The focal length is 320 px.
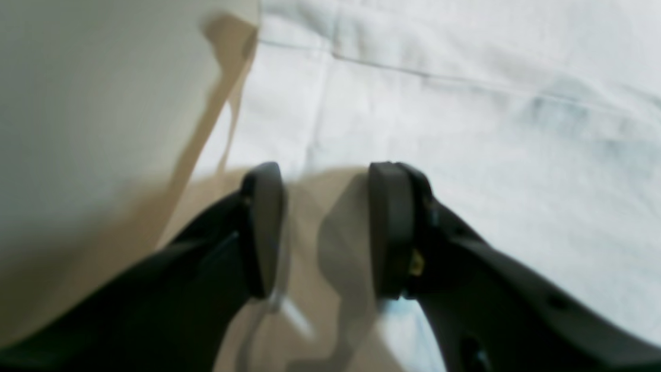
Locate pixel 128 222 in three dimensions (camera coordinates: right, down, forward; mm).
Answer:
(-82, 15, 130)

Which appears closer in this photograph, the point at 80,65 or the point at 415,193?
the point at 415,193

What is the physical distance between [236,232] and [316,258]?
0.047 metres

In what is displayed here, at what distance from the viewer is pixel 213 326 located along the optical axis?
79 mm

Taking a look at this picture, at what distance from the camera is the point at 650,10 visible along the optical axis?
0.148m

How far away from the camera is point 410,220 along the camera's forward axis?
0.289ft

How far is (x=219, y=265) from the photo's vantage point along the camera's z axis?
80 millimetres

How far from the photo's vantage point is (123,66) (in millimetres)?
148

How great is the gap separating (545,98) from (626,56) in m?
0.049

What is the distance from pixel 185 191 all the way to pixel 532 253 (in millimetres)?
144

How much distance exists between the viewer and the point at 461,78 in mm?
140

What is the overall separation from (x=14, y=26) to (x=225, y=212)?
0.539 feet

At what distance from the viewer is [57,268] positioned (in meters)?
0.127

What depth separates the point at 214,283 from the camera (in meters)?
0.078

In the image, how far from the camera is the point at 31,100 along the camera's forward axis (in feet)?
0.481

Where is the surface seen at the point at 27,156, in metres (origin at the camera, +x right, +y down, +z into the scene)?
(-0.132, -0.013, 0.140)

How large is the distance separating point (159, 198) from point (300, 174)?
59 mm

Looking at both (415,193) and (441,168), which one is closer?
(415,193)

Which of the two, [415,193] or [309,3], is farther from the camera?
[309,3]

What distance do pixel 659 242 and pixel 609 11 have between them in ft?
0.351

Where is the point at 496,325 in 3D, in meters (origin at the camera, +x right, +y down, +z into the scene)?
(0.033, 0.028, 0.063)
